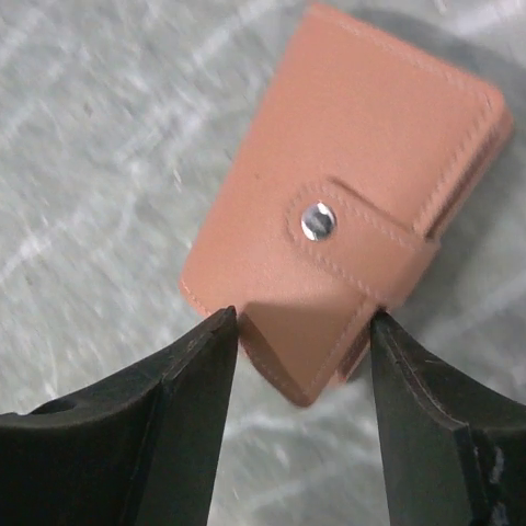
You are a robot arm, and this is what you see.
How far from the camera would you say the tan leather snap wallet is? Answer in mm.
133
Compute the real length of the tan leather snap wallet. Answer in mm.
99
